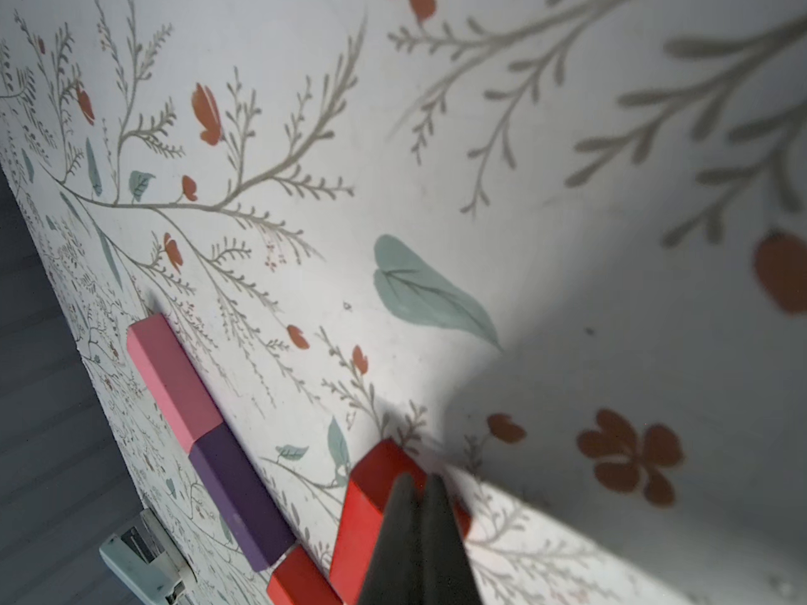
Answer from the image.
[request] What's the real length of the pink block at column 152, row 344, longest dimension?
[reply] 5.9 cm
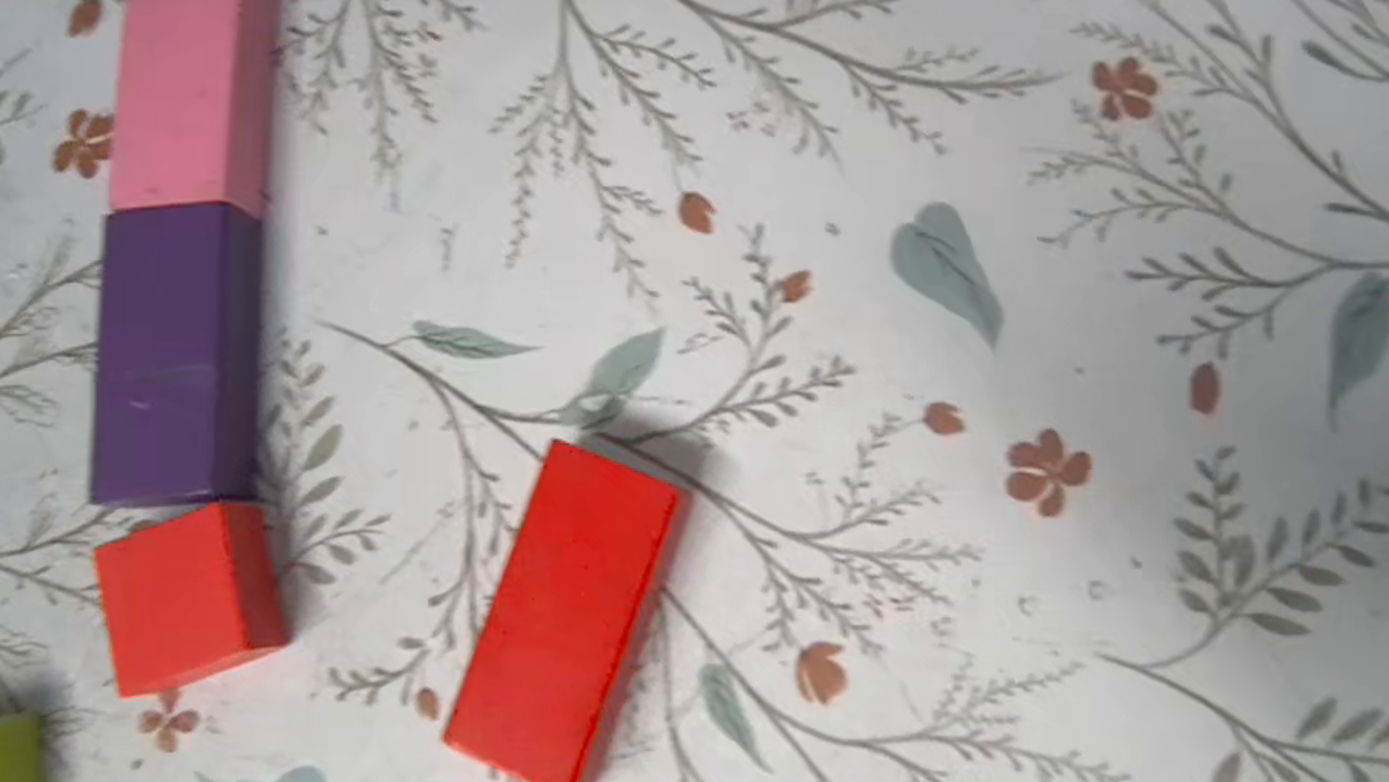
[request] What's the real length of the purple block at column 185, row 256, longest dimension?
[reply] 6.1 cm
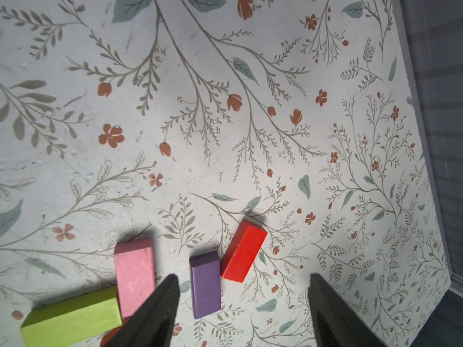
[request] What's the real length of the red block at column 249, row 237, longest dimension?
[reply] 6.2 cm
